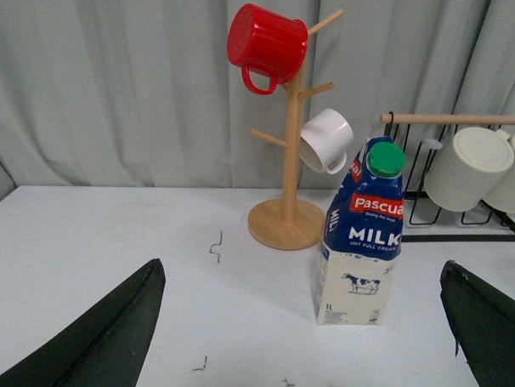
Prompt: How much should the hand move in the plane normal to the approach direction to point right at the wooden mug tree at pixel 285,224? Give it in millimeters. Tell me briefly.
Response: You'd move 23 millimeters right and 238 millimeters down.

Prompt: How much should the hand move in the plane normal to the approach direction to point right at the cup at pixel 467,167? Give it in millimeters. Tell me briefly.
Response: It's 245 millimeters right and 115 millimeters down.

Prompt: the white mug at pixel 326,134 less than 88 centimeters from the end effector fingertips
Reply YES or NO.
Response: YES

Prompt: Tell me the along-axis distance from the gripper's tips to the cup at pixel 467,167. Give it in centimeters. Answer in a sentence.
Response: Along where the gripper points, the separation between its tips and the cup at pixel 467,167 is 30.2 centimeters.

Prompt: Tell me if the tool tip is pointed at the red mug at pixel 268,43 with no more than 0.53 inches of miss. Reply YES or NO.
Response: NO

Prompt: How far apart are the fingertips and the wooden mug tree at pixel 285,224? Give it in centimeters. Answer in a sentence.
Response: The straight-line distance between the gripper tips and the wooden mug tree at pixel 285,224 is 42.7 centimeters.

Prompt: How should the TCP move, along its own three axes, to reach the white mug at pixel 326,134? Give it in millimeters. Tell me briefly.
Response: You'd move 77 millimeters right, 98 millimeters down and 368 millimeters forward.

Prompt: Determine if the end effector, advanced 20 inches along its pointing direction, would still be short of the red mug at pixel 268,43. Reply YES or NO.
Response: NO

